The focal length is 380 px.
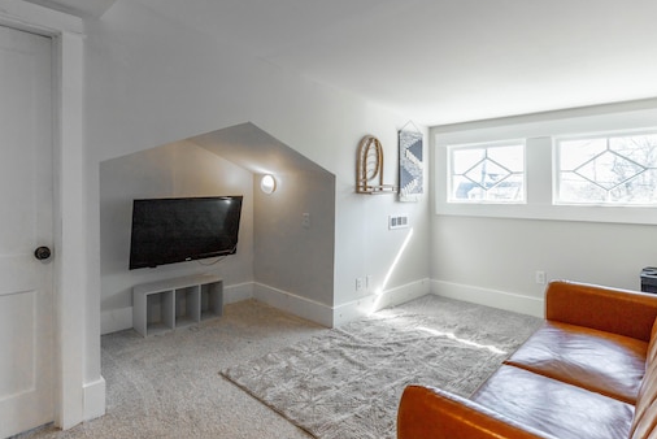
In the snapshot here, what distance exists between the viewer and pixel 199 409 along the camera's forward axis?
2.17 meters

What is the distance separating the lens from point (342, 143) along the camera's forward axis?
355 cm

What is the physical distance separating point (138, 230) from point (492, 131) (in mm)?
3835

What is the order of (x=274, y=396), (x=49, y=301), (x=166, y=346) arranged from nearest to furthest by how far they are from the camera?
(x=49, y=301) < (x=274, y=396) < (x=166, y=346)

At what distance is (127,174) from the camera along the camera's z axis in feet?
10.8

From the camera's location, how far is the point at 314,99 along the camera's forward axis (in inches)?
127

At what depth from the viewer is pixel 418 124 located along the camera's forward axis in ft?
15.1

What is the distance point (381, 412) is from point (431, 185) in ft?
10.4

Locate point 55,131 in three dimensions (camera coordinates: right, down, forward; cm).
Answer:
(-141, -45, 182)

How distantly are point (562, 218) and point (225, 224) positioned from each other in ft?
11.1

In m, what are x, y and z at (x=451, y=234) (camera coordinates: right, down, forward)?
(1.47, 0.17, 4.74)

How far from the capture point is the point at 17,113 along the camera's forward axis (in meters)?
1.73

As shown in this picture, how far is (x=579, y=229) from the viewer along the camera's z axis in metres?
3.92

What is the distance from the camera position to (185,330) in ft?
10.9

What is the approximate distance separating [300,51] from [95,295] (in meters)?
2.00

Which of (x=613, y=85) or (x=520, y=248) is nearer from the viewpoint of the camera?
(x=613, y=85)

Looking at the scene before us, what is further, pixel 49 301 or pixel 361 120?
pixel 361 120

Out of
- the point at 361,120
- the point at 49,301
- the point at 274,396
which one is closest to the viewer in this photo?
the point at 49,301

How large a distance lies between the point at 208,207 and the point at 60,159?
178 centimetres

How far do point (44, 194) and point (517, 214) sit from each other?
4224 millimetres

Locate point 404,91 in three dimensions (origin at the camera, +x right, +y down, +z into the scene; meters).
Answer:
(0.67, -1.16, 3.40)

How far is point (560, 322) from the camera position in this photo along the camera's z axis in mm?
2518

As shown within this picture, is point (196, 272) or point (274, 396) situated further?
point (196, 272)
